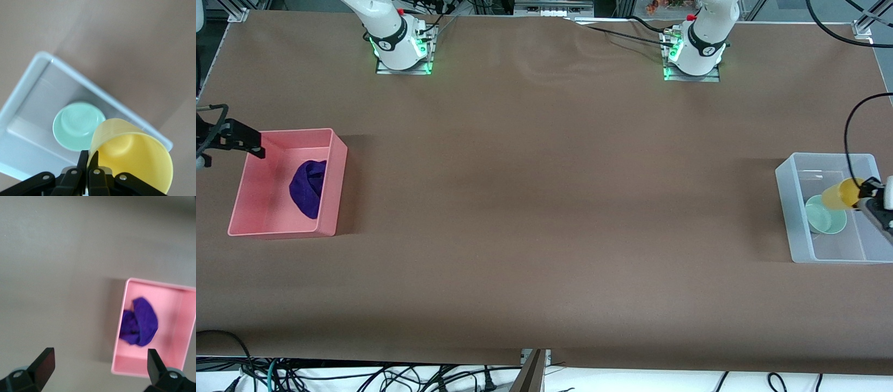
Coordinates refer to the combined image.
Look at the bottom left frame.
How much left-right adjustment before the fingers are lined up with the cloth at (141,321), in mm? 113 mm to the right, approximately.
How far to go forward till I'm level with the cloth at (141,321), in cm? Close to 38.1 cm.
